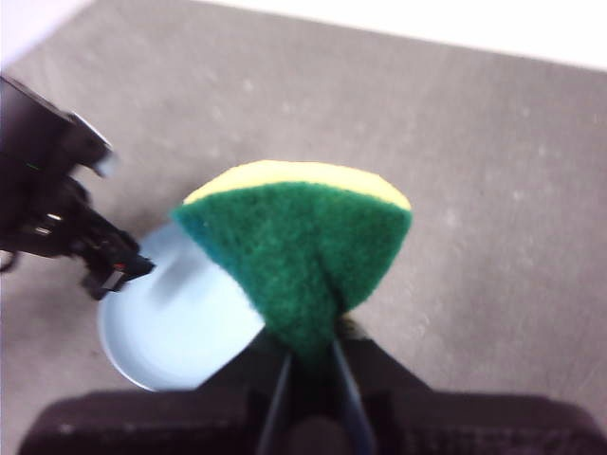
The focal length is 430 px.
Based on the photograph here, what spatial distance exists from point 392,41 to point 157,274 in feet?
1.703

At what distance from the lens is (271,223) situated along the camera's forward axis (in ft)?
0.328

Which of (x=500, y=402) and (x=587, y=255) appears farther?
(x=587, y=255)

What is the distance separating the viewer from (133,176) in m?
0.567

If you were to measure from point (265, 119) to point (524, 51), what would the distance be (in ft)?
1.341

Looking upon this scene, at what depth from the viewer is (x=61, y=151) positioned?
30.9cm

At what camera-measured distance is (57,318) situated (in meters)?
0.461

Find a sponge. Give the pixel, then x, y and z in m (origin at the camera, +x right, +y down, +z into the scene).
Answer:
(299,242), at (-0.003, 0.004, 0.101)

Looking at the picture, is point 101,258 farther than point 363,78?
No

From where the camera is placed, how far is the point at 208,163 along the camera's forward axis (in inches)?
22.49

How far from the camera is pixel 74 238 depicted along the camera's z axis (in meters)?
0.351

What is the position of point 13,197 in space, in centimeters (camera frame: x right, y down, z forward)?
(-20.4, -2.0, 29.4)

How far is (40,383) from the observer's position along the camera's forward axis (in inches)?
16.60

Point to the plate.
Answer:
(175, 327)

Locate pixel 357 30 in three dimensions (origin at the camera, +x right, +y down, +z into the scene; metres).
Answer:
(0.078, -0.331, 0.726)

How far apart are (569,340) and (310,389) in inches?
15.46

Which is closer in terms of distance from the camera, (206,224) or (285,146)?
(206,224)

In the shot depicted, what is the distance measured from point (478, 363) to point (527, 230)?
0.168m

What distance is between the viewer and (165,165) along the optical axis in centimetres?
57.4
